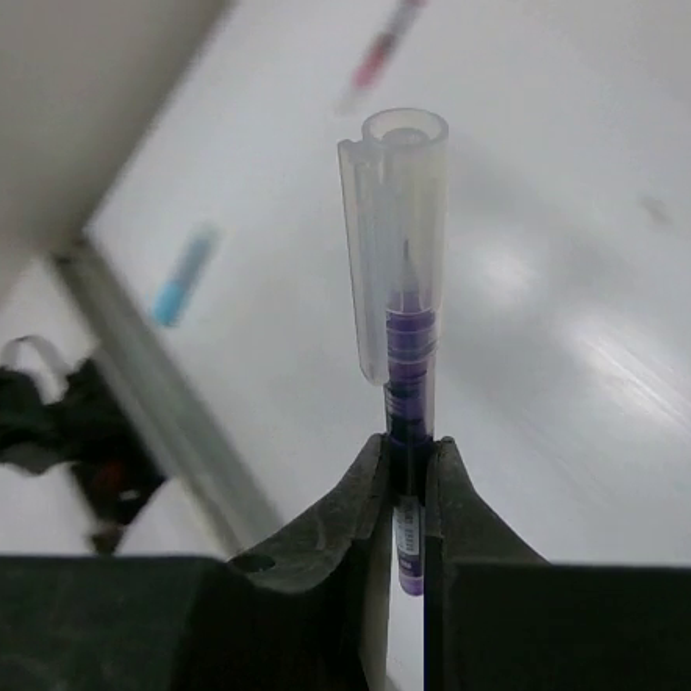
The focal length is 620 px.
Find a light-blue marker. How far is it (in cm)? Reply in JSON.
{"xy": [175, 296], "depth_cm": 64.0}
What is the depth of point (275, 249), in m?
0.589
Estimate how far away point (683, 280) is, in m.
0.410
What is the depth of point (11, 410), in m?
0.535
